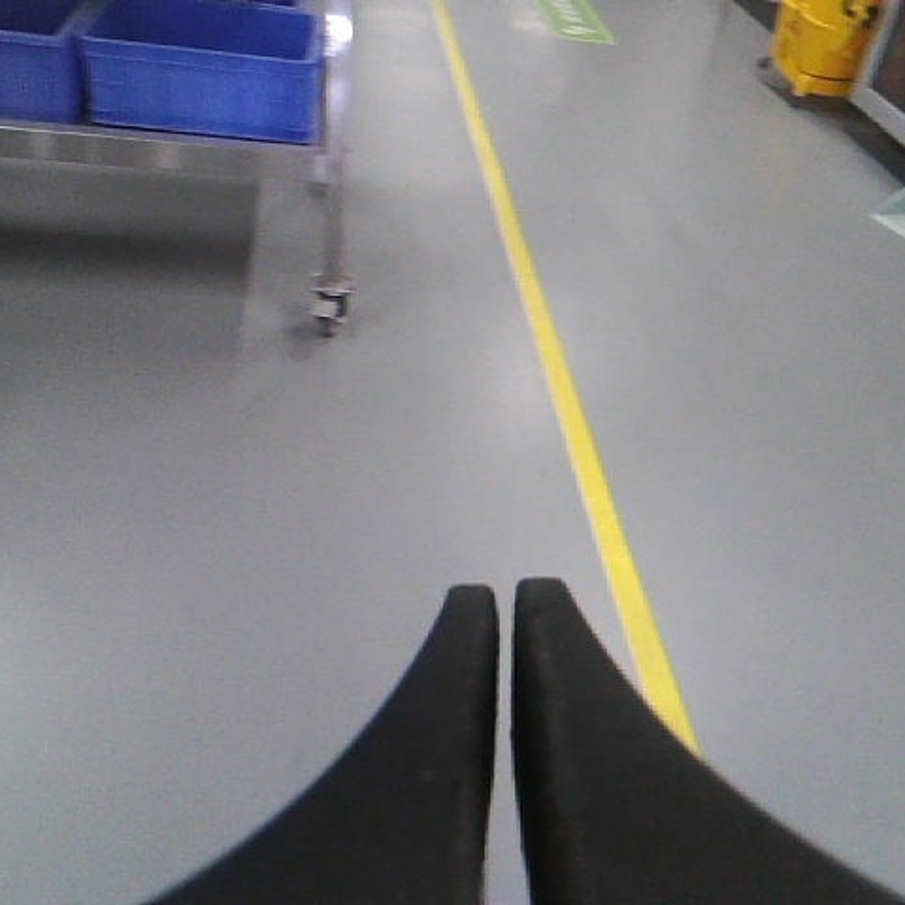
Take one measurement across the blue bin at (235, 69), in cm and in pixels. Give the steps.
Real span ≈ 41.4 cm
Edge pixels: (84, 55), (320, 77)
Apparent span = sqrt((320 - 84)^2 + (77 - 55)^2) = 237 px
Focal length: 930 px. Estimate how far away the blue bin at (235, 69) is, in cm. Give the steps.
Distance from the camera = focal length * real span / apparent span = 930 * 41.4 / 237 = 162.5 cm
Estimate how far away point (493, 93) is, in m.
3.318
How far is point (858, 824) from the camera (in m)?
1.241
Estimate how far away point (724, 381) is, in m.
2.055
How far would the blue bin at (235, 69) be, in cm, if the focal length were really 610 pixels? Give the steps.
Distance from the camera = focal length * real span / apparent span = 610 * 41.4 / 237 = 106.6 cm
